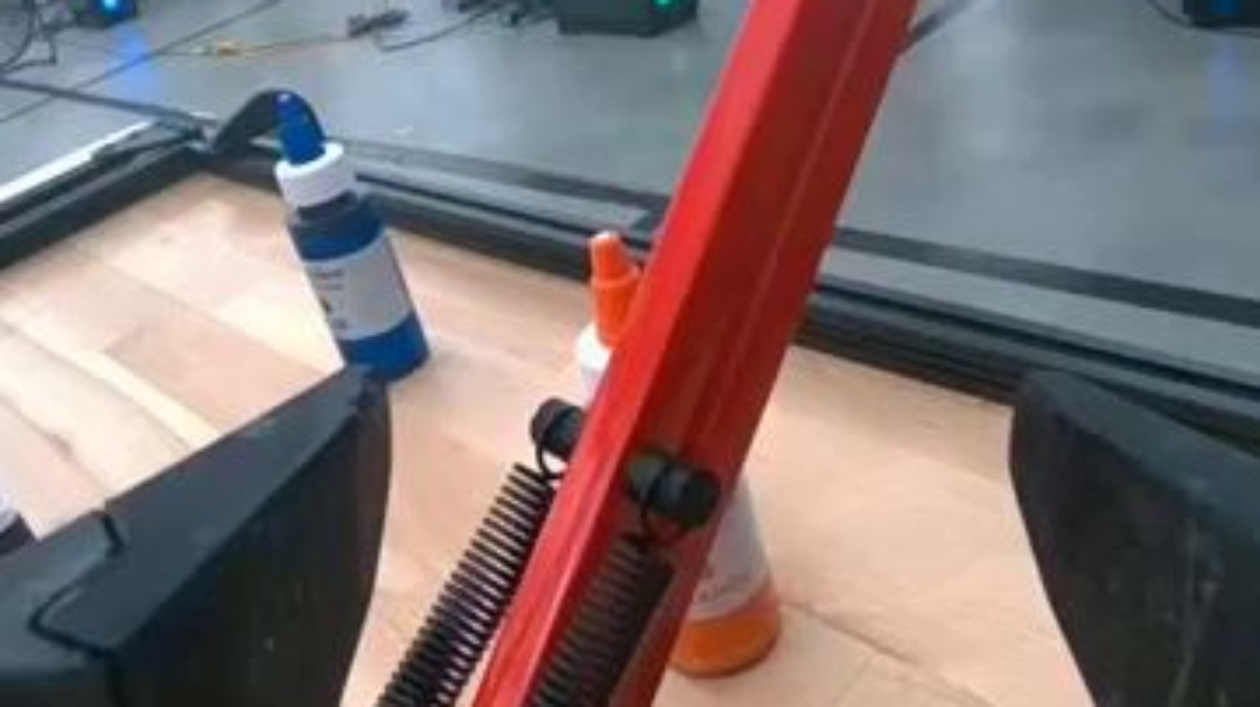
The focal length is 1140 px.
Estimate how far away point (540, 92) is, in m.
3.336
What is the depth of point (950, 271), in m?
2.018
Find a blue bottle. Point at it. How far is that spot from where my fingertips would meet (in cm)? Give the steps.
Where the fingertips would meet: pixel (717, 444), depth: about 10.9 cm
Blue bottle: pixel (341, 236), depth: about 43.1 cm
Forward = object depth - fingertip depth = 43.1 - 10.9 = 32.2 cm
Right of the fingertips: about -11.1 cm
Down from the fingertips: about -2.4 cm
Straight-line distance = sqrt(forward^2 + right^2 + down^2) = sqrt(32.2^2 + (-11.1)^2 + (-2.4)^2) = 34.1 cm
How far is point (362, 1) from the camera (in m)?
4.214
